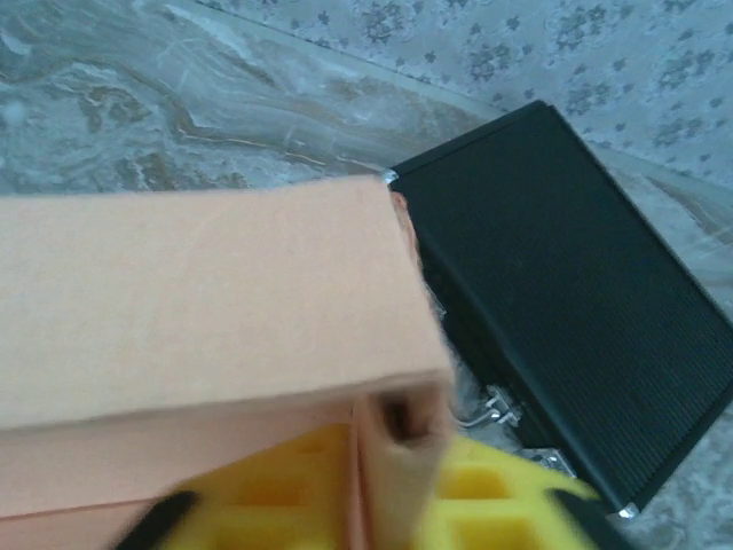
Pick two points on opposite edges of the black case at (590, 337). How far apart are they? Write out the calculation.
True size ≈ 29.1 cm
Edges: (435, 148), (686, 454)
Size in pixels = √((686 - 435)² + (454 - 148)²) = 396 px
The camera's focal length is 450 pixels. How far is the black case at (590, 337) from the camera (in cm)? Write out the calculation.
Depth = focal length · true size / size in pixels = 450 · 29.1 / 396 = 33.1 cm
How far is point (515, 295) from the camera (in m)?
0.327
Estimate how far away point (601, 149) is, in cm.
51.7
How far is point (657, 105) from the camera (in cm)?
47.0
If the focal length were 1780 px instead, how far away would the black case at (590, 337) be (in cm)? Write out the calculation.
Depth = focal length · true size / size in pixels = 1780 · 29.1 / 396 = 130.8 cm
